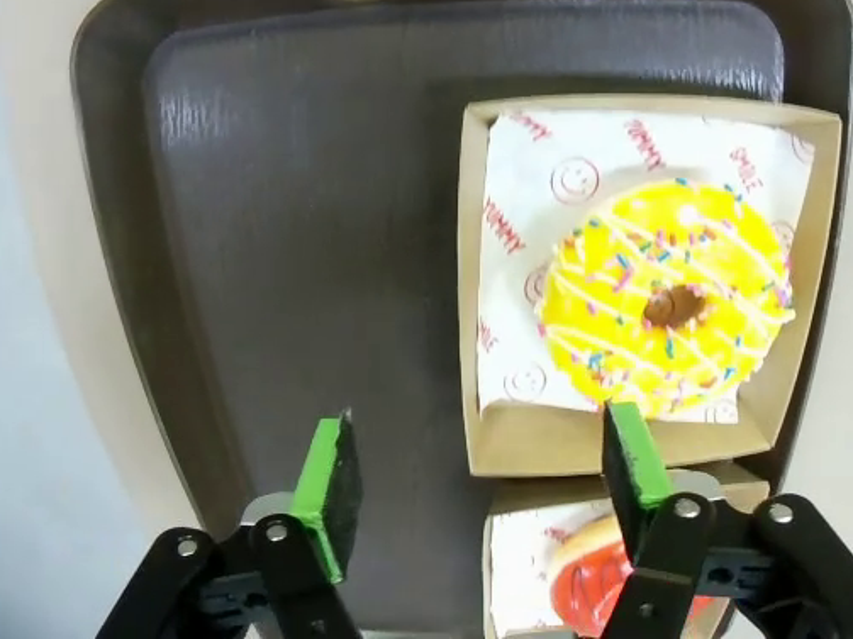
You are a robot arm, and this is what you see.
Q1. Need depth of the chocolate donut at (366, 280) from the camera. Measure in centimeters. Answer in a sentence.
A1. There isn't a chocolate donut in this view.

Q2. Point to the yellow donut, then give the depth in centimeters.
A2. (665, 297), 21.8 centimetres

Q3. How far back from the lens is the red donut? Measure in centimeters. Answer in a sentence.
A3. I'd estimate 26.8 centimetres.

